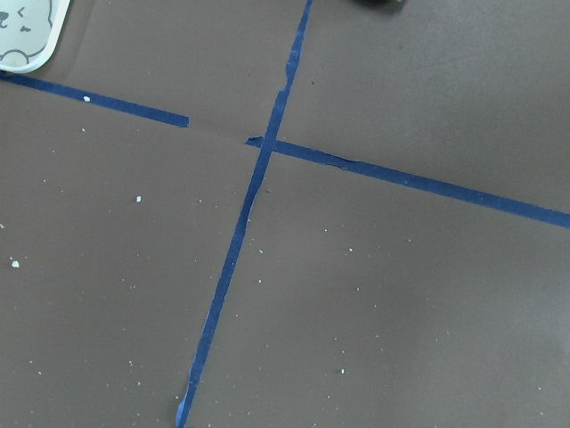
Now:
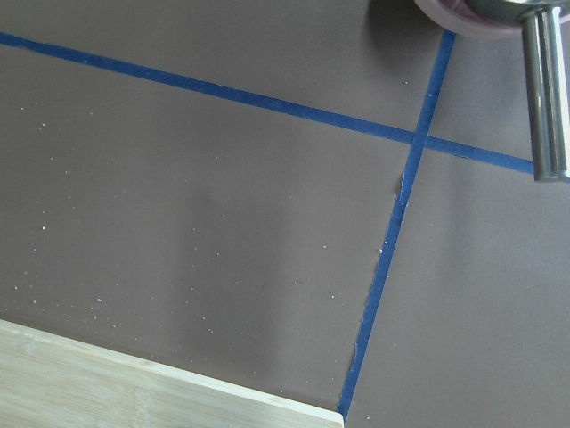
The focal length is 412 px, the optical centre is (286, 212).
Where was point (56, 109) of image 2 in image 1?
[365, 232]
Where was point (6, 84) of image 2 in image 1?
[307, 202]
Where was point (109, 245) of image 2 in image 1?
[423, 399]
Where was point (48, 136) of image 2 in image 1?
[353, 263]
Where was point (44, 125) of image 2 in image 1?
[348, 250]
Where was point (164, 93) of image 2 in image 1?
[500, 221]
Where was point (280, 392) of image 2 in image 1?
out of view
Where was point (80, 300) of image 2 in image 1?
out of view
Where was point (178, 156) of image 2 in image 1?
[518, 295]
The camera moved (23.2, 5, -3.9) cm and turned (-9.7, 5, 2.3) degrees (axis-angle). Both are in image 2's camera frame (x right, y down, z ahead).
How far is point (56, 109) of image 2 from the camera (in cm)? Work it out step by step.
Match in image 1: (365, 232)
Lens distortion: small
With the camera's turn undone = (365, 232) rotated by (9.7, -5, -2.3) degrees = (328, 160)
Parallax in x = 328 - 56 = 272 px
Pixels from centre = 328 - 286 = 42 px
Depth = (focal length * move right - pixels from centre * move ahead) / parallax = (412 * 23.2 - 42 * (-3.9)) / 272 = (9558.4 - (-163.8)) / 272 = 9722.2 / 272 = 35.7 cm
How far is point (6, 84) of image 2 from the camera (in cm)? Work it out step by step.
Match in image 1: (307, 202)
Lens distortion: small
With the camera's turn undone = (307, 202) rotated by (9.7, -5, -2.3) degrees = (269, 131)
Parallax in x = 269 - 6 = 263 px
Pixels from centre = 269 - 286 = -17 px
Depth = (focal length * move right - pixels from centre * move ahead) / parallax = (412 * 23.2 - (-17) * (-3.9)) / 263 = (9558.4 - 66.3) / 263 = 9492.1 / 263 = 36.1 cm
